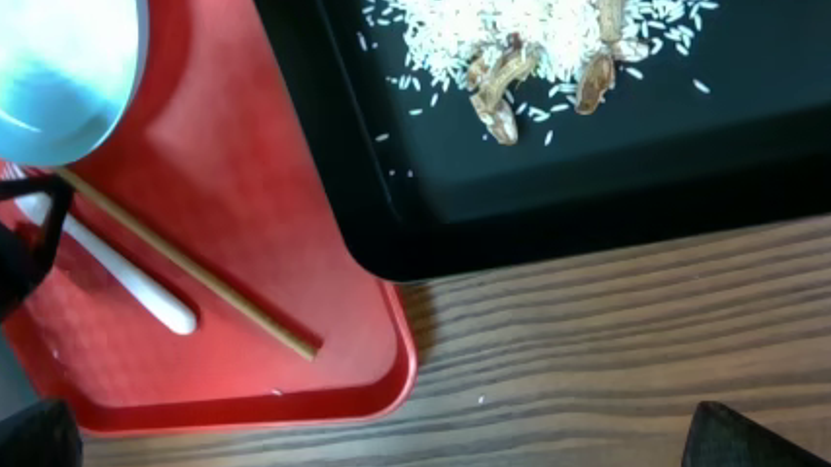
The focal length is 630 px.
range to the wooden stick at (181, 259) from gripper tips = 0.299 m.
the red tray at (203, 164) left/right from fingers = Left by 0.099 m.
